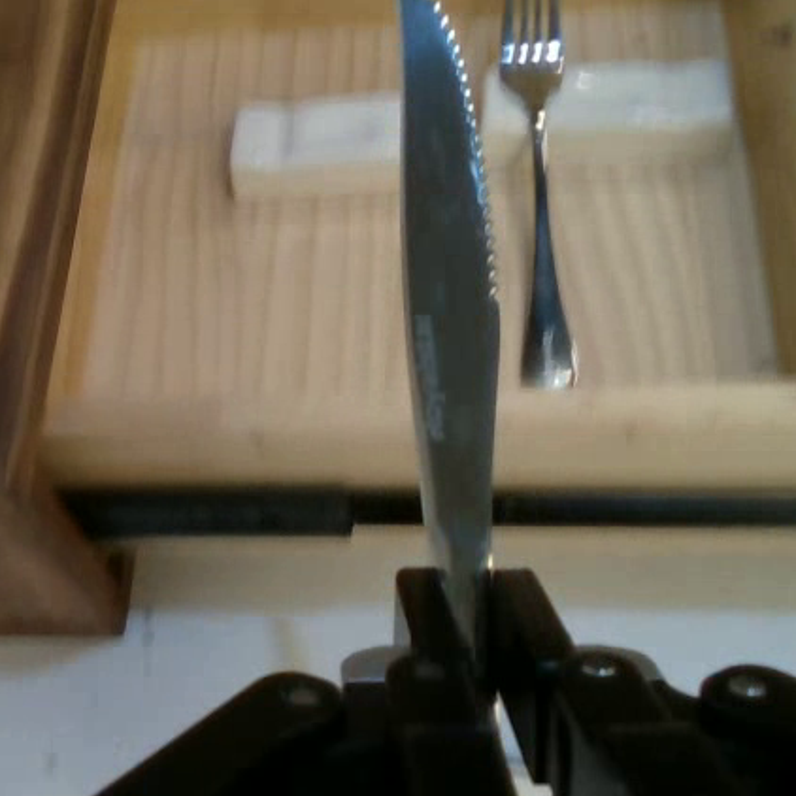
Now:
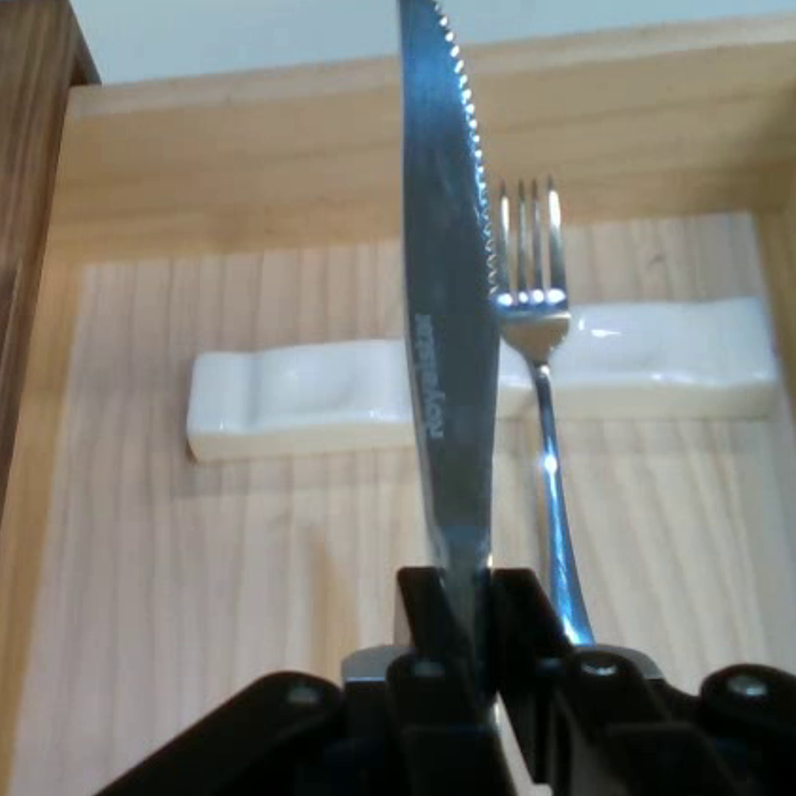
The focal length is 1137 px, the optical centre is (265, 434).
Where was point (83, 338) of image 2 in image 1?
[137, 101]
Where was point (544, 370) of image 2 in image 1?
[540, 116]
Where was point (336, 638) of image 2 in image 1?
[351, 330]
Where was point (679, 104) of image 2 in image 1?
out of view
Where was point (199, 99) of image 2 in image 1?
out of view
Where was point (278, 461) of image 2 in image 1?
[305, 200]
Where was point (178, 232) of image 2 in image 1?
[224, 10]
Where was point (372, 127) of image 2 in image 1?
out of view
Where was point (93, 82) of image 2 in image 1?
out of view
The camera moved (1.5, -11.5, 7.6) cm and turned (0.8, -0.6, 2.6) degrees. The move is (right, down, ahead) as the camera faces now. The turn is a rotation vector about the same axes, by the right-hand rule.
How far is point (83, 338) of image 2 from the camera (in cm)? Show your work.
In image 1: (137, 101)
Lens distortion: small
Corrected for the turn = (137, 101) rotated by (-0.8, 0.6, -2.6) degrees = (135, 124)
Shift in y = 124 - 338 = -214 px
Pixels from centre = 124 - 434 = -310 px
Depth = (focal length · move down - pixels from centre · move ahead) / shift = (1137 · (-11.5) - (-310) · 7.6) / (-214) = (-13075.5 - (-2356)) / (-214) = -10719.5 / (-214) = 50.1 cm
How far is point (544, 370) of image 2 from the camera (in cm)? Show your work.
In image 1: (540, 116)
Lens distortion: small
Corrected for the turn = (540, 116) rotated by (-0.8, 0.6, -2.6) degrees = (537, 120)
Shift in y = 120 - 370 = -250 px
Pixels from centre = 120 - 434 = -314 px
Depth = (focal length · move down - pixels from centre · move ahead) / shift = (1137 · (-11.5) - (-314) · 7.6) / (-250) = (-13075.5 - (-2386.4)) / (-250) = -10689.1 / (-250) = 42.8 cm
